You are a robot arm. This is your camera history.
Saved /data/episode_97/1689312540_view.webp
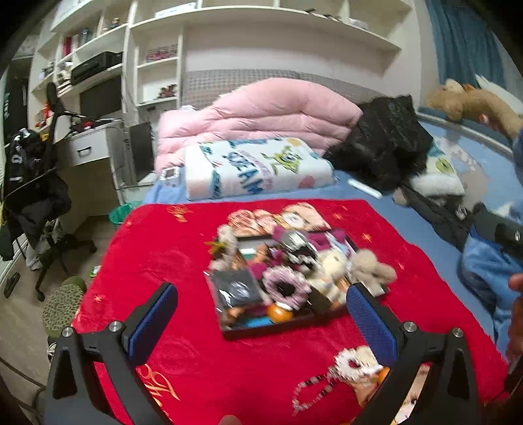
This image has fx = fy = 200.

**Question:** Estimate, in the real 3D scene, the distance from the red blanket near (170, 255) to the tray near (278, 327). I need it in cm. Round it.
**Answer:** Close to 29 centimetres.

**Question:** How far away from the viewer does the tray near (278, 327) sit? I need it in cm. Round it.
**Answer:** It's 28 centimetres away.

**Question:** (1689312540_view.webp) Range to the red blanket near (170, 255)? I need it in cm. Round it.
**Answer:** 42 centimetres, roughly.

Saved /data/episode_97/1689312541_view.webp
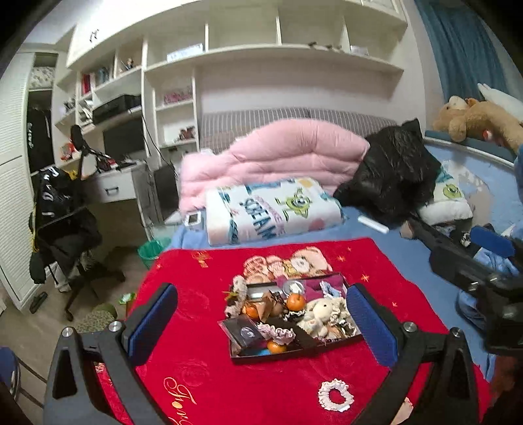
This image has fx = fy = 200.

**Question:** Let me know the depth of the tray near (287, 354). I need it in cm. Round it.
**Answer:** Estimated at 34 centimetres.

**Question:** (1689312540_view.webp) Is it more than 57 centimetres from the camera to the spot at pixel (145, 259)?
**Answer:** no

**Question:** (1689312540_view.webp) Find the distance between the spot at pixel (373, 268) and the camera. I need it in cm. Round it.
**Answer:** It's roughly 34 centimetres from the lens.

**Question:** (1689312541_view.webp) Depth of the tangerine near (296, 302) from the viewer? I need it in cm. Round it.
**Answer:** 39 centimetres or so.

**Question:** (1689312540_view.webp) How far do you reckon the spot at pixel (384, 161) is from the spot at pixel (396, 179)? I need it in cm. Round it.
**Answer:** That's roughly 11 centimetres.

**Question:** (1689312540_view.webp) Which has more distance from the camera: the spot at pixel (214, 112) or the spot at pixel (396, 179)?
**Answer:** The spot at pixel (214, 112), it's more distant.

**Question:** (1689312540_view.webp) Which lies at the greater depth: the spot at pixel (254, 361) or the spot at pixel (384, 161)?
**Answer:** It's the spot at pixel (384, 161).

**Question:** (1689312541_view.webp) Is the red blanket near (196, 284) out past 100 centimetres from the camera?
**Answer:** no

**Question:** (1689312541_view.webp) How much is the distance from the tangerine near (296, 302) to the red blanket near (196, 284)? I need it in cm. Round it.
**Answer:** approx 32 centimetres

